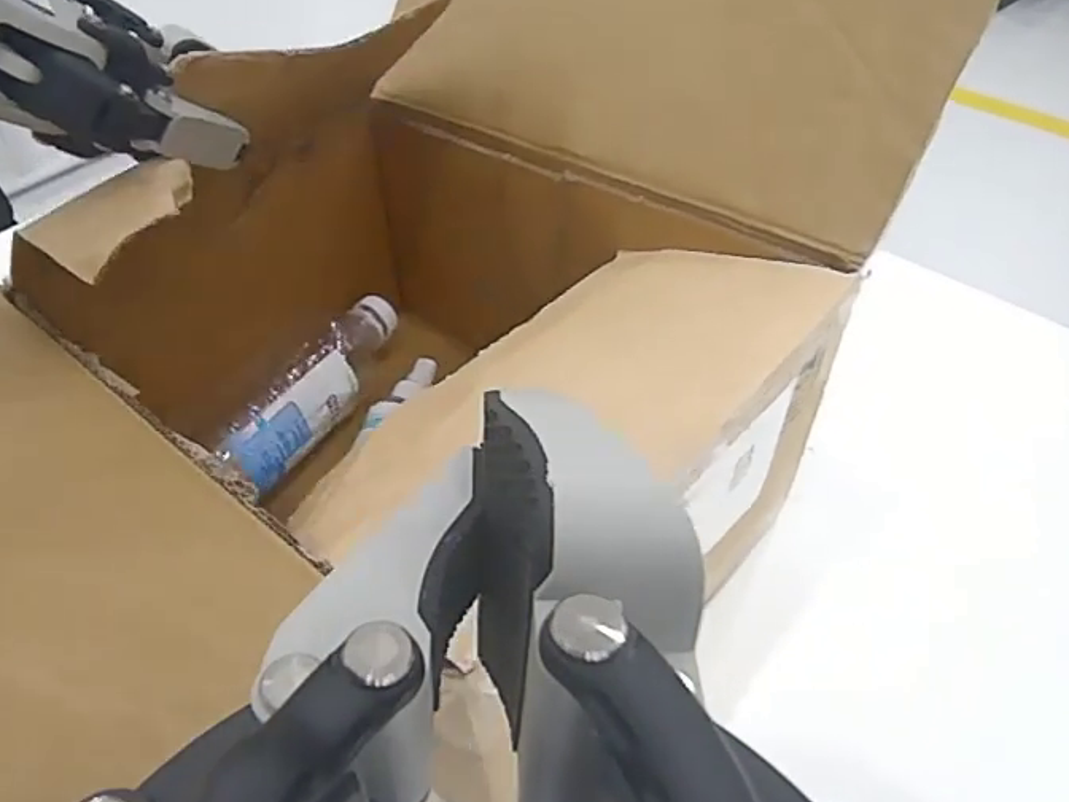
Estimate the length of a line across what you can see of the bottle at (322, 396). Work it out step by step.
Physical span ≈ 4.6 cm
Opposite edges: (287, 362), (343, 417)
Span in pixels = √((343 - 287)² + (417 - 362)²) = 78 px
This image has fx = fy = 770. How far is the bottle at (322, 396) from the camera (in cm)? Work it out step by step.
Distance from the camera = focal length · physical span / span in pixels = 770 · 4.6 / 78 = 45.4 cm
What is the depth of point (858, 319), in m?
0.52
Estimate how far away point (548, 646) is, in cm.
8.4
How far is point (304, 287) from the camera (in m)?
0.45
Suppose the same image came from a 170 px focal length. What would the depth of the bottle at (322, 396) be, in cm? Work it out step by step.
Distance from the camera = focal length · physical span / span in pixels = 170 · 4.6 / 78 = 10.0 cm
